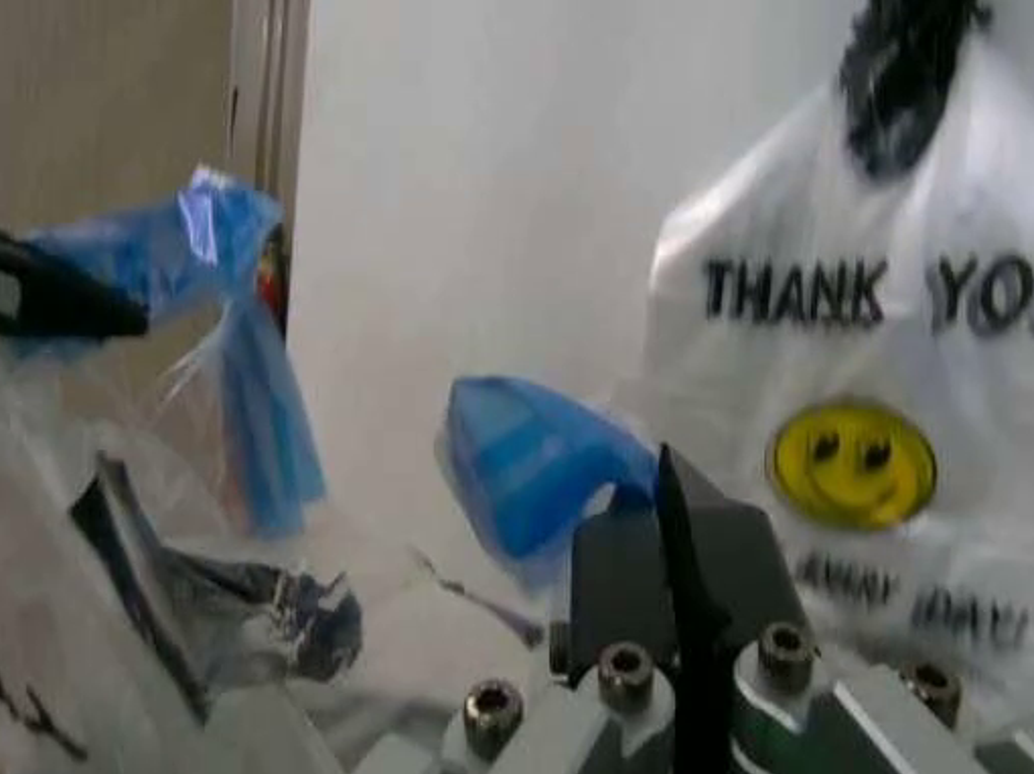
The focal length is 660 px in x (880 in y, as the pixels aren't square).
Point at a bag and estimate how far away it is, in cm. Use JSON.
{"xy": [921, 321], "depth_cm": 39.7}
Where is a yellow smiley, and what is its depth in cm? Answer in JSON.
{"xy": [852, 462], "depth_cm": 41.7}
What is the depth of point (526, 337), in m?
0.626
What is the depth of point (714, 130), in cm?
51.5
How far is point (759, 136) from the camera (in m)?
0.494
